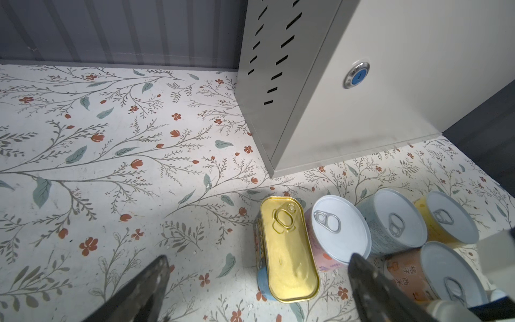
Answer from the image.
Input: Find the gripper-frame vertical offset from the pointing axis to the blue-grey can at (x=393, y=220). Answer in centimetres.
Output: Shift 8.2 centimetres down.
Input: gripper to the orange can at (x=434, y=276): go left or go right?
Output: right
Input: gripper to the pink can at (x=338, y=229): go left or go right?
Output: right
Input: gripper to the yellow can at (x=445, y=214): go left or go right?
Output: right
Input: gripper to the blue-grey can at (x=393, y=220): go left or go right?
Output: right
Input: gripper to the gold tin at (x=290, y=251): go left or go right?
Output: right
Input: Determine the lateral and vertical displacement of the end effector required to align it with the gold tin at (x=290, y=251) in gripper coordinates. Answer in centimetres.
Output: The alignment correction needed for the gold tin at (x=290, y=251) in the gripper's frame is 3.6 centimetres right and 8.1 centimetres down.
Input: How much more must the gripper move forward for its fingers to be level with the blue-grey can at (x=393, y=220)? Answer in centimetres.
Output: 11.4 centimetres along the approach axis.
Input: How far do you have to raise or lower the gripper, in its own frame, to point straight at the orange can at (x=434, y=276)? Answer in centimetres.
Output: Move 11.2 centimetres down.
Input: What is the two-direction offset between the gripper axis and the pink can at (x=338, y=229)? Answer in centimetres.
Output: The sideways and vertical offset from the gripper's axis to the pink can at (x=338, y=229) is 9.5 centimetres right and 7.2 centimetres down.
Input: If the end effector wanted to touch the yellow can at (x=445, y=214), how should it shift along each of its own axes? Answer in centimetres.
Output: It's 27.7 centimetres right, 9.6 centimetres down and 13.8 centimetres forward.
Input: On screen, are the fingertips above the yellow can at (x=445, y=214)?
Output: No.
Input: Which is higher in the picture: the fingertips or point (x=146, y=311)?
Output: The fingertips are higher in the picture.
